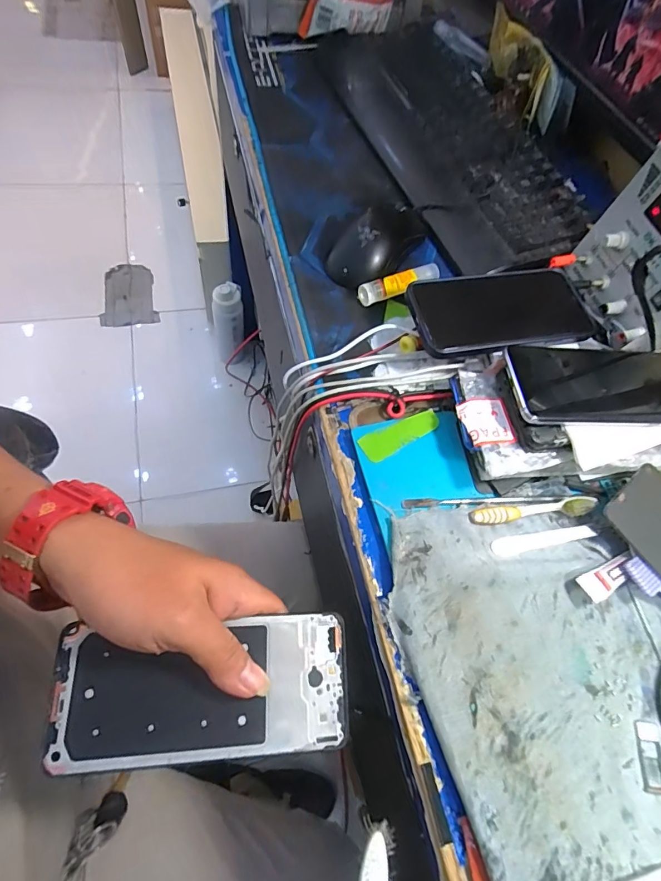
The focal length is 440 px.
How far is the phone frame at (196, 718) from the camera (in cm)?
24.3
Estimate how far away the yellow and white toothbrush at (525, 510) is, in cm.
34.2
